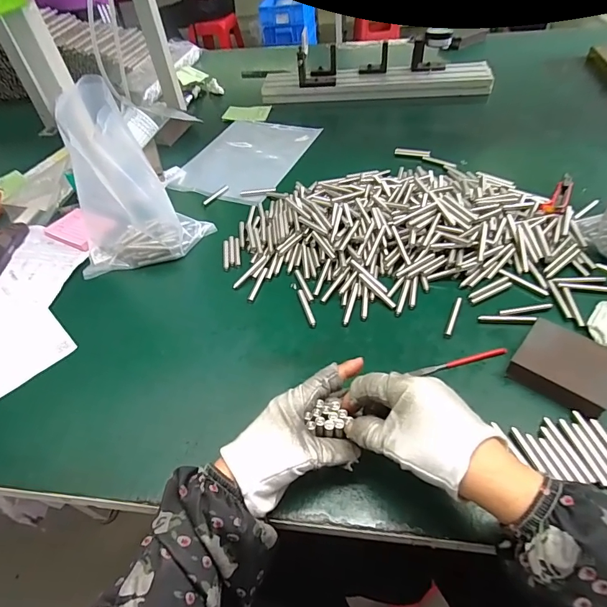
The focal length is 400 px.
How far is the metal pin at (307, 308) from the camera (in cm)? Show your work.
Edge pixels: (299, 289), (314, 328)
True size: about 4.9 cm
Size in pixels = sqrt((314 - 299)^2 + (328 - 289)^2) = 42 px
Depth = focal length * true size / size in pixels = 400 * 4.9 / 42 = 46.7 cm
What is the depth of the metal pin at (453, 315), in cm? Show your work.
Edge pixels: (459, 297), (446, 338)
True size: about 4.8 cm
Size in pixels = sqrt((459 - 446)^2 + (338 - 297)^2) = 43 px
Depth = focal length * true size / size in pixels = 400 * 4.8 / 43 = 44.7 cm
